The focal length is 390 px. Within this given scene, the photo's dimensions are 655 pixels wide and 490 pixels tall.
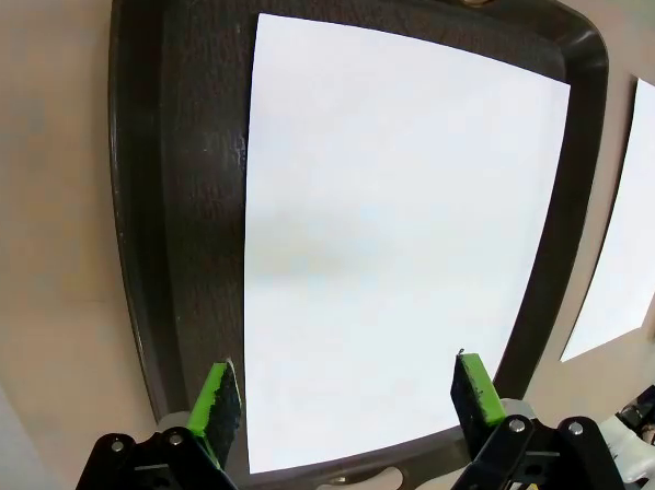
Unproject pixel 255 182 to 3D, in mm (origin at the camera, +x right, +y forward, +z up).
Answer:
(-34, 184, 30)

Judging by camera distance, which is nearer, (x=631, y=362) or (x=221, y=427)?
(x=221, y=427)

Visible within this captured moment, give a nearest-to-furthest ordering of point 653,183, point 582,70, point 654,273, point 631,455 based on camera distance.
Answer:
point 582,70 < point 653,183 < point 654,273 < point 631,455

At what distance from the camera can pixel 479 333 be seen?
28.5 cm

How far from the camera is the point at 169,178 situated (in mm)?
169

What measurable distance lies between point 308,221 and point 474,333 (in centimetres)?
16.8

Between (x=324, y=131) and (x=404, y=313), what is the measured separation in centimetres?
12.8

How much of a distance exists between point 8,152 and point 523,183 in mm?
298

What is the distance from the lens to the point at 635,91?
0.26 metres

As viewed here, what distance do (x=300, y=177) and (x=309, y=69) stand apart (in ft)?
0.17

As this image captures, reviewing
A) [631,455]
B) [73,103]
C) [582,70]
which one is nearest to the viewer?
[73,103]

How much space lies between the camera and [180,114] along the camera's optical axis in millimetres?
160

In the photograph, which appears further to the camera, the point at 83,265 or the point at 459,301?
the point at 459,301

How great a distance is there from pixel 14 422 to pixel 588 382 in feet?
2.02

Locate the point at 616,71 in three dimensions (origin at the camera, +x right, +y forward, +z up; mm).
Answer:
(238, 242, 146)

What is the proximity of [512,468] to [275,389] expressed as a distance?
184 millimetres

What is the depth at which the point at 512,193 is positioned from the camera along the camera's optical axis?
0.24m

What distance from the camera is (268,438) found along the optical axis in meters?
0.25

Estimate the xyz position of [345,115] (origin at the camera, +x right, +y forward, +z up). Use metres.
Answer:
(0.009, 0.186, 0.064)

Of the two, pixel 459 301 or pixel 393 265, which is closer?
pixel 393 265

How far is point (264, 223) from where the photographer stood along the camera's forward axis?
0.19m

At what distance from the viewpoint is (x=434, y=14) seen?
17.9 cm

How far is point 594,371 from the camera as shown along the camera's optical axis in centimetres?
42.1
